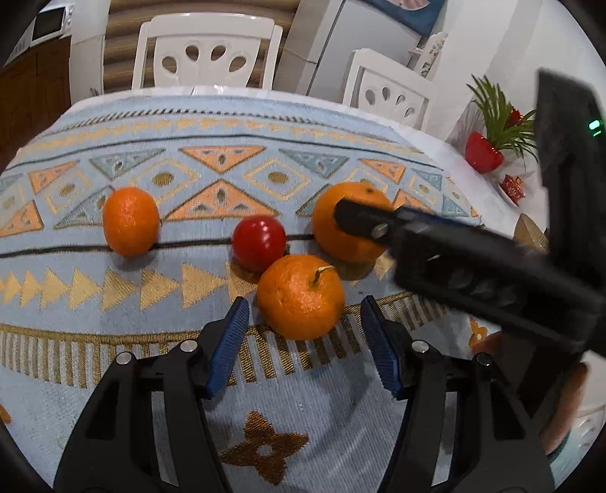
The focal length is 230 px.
Operator: what is distance of the surface at column 430, row 284 to the camera
Robot: around 6.5 centimetres
Operator: How far away does the surface at column 256, row 115 sit from the point where this was shot?
Robot: around 27.3 centimetres
Operator: Please compute the straight-line distance between the stemmed orange at pixel column 301, row 295 and the red round fruit at pixel column 259, row 242.
Robot: around 3.9 centimetres
